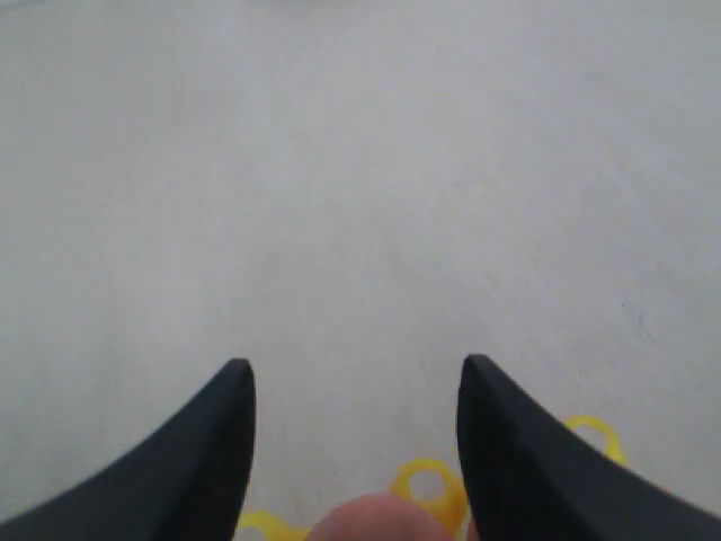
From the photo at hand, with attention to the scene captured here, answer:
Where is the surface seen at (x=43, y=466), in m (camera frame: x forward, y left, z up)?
(0.216, 0.122, -0.084)

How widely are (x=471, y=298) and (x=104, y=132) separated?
0.28 m

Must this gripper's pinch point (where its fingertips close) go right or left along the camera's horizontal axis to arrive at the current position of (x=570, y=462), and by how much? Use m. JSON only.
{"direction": "right", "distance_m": 0.030}

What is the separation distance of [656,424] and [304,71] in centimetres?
32.1

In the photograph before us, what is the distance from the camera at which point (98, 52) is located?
18.59 inches

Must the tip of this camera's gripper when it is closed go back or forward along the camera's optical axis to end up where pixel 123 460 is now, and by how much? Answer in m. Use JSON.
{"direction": "back", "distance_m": 0.041}

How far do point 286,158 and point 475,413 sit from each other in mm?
260

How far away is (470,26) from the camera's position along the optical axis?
0.43 m

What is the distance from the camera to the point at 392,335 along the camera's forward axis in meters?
0.24

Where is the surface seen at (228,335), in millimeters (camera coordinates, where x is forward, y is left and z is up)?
(251, 59, -39)

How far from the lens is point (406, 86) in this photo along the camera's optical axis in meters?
0.38

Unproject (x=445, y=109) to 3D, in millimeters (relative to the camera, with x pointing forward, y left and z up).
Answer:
(355, -55, 88)

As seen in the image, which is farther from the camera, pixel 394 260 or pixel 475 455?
pixel 394 260

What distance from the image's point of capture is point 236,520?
0.346 ft

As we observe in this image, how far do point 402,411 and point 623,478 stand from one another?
146 mm

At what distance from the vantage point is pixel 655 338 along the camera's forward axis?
0.23m

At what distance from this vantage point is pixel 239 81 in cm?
41.2

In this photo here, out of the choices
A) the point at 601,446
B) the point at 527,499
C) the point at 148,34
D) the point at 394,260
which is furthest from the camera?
the point at 148,34

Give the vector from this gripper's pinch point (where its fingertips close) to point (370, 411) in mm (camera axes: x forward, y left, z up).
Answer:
(97, -5, -32)

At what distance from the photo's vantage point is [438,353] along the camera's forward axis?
9.14 inches

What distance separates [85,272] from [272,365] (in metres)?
0.12

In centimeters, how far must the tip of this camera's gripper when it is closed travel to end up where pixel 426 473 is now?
9.5

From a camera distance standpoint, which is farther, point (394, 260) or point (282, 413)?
point (394, 260)

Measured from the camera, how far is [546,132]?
0.33m

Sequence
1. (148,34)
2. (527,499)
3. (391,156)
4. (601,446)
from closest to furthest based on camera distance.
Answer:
1. (527,499)
2. (601,446)
3. (391,156)
4. (148,34)

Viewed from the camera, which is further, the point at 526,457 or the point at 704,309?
the point at 704,309

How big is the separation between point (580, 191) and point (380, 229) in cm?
10.6
